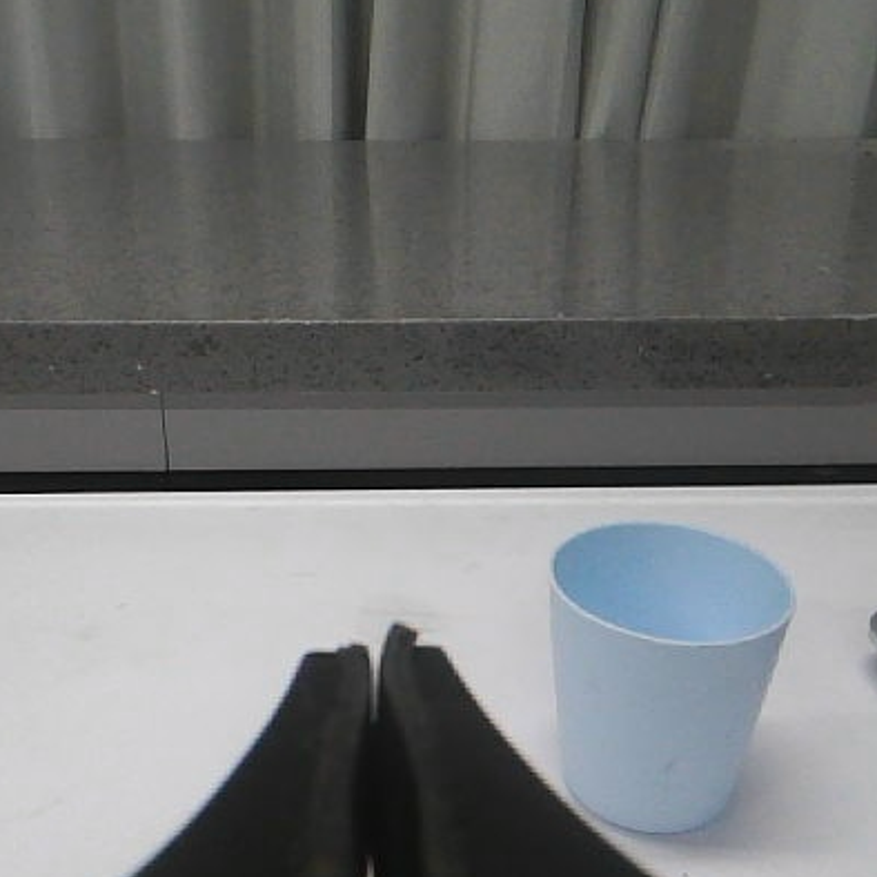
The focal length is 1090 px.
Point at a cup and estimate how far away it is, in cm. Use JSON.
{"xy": [671, 675], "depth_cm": 32.7}
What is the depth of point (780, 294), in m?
0.584
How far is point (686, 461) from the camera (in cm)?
60.0
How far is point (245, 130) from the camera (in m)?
1.147
